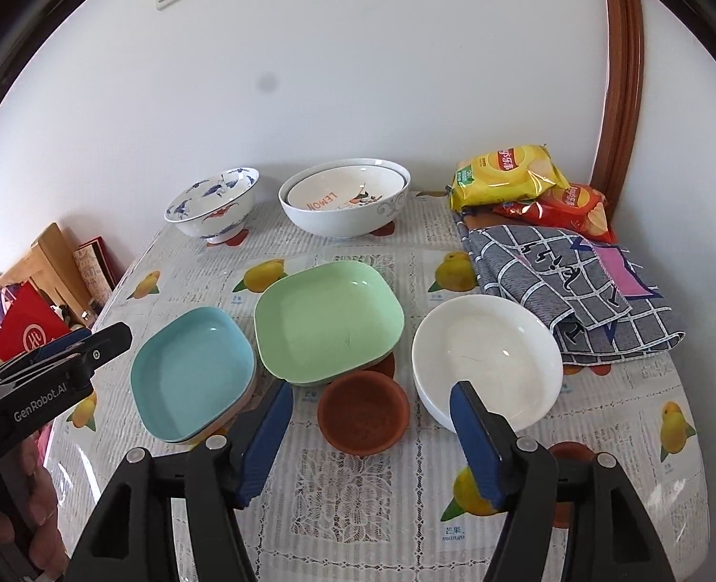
**Question:** Who's farther from the camera here, the checked cloth at pixel 571,291 or the small brown saucer at pixel 362,411? Use a full sentence.
**Answer:** Comparing the checked cloth at pixel 571,291 with the small brown saucer at pixel 362,411, the object at greater depth is the checked cloth.

**Question:** Which of the white bowl at pixel 484,352 and the green plate at pixel 326,320 is the camera farther from? Use a full sentence.
**Answer:** Of the white bowl at pixel 484,352 and the green plate at pixel 326,320, the one farther from the camera is the green plate.

**Question:** Estimate how far from the lens the blue plate at pixel 190,370 is. Use a full sentence.
**Answer:** The blue plate at pixel 190,370 appears at a camera distance of 27.6 cm.

